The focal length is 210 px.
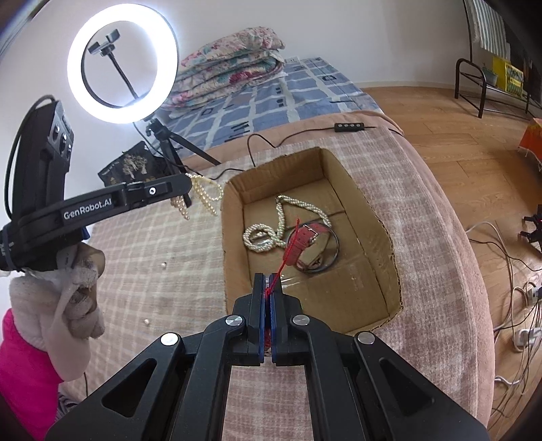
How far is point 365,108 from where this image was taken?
468mm

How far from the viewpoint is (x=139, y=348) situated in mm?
260

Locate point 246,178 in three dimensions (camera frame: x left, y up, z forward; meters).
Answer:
(0.032, 0.074, 0.325)

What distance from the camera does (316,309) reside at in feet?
0.72

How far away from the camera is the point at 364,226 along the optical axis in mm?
232

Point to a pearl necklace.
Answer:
(203, 194)

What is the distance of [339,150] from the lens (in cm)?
36.9

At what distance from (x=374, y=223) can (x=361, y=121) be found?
334mm

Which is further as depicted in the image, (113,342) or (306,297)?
(113,342)

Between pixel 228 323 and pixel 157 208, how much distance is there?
473 mm

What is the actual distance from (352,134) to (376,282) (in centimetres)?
31.3

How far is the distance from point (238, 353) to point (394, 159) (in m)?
0.38

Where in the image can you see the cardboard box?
[379,217]

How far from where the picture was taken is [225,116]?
734mm

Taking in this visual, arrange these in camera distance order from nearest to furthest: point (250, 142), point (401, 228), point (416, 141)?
point (401, 228) < point (250, 142) < point (416, 141)

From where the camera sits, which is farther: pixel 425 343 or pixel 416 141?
pixel 416 141

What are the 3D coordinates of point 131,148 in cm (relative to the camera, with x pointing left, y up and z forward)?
(33.9, 19.4, 42.0)

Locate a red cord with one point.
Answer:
(283,264)

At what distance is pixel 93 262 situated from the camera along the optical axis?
12.3 cm

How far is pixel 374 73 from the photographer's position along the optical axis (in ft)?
3.57
